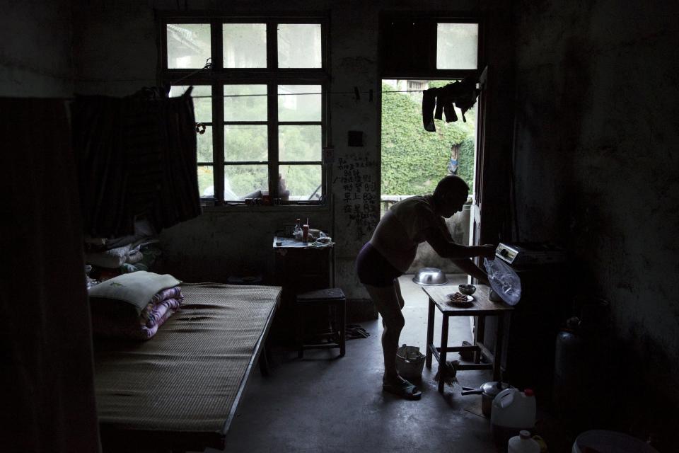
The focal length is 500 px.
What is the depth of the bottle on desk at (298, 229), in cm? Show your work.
Endpoints: (299, 218), (297, 240)
Physical size ≈ 23.3 cm
Size in pixels = √((299 − 297)² + (240 − 218)²) = 22 px
Distance from the camera = focal length × physical size ÷ size in pixels = 500 × 23.3 ÷ 22 = 529.5 cm
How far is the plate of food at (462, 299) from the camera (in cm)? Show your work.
Endpoints: (446, 295), (472, 303)
Physical size ≈ 21.1 cm
Size in pixels = √((472 − 446)² + (303 − 295)²) = 27 px
Distance from the camera = focal length × physical size ÷ size in pixels = 500 × 21.1 ÷ 27 = 390.7 cm
